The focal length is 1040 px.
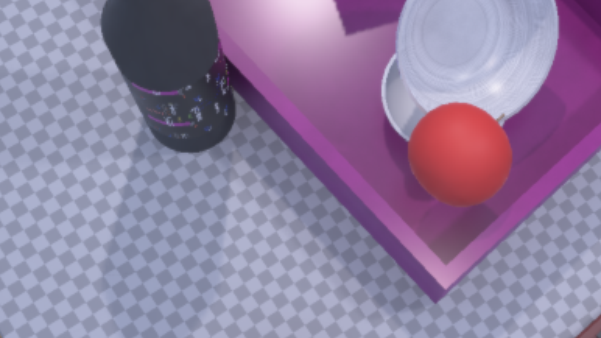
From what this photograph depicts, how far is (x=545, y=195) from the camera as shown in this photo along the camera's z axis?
2.648 feet

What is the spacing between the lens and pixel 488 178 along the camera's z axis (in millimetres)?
769

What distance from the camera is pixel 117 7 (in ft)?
2.273

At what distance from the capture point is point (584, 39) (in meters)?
0.920

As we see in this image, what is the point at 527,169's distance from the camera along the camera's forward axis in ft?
2.914

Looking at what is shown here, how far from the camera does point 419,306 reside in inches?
33.88

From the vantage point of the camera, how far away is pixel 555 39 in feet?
2.775

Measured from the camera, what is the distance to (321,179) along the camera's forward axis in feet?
2.898
